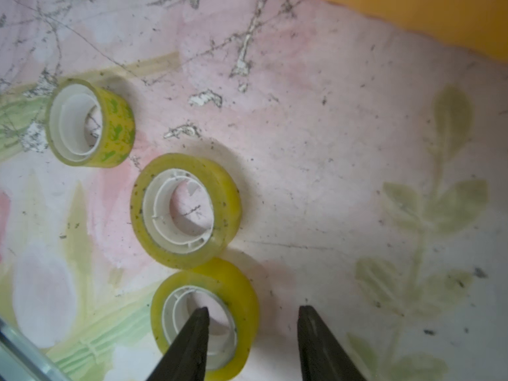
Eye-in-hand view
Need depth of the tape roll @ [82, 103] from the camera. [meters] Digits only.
0.116
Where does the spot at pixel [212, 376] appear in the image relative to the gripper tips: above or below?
below
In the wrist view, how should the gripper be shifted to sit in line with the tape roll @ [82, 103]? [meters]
left 0.089, up 0.076
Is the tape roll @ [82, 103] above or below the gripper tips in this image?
above
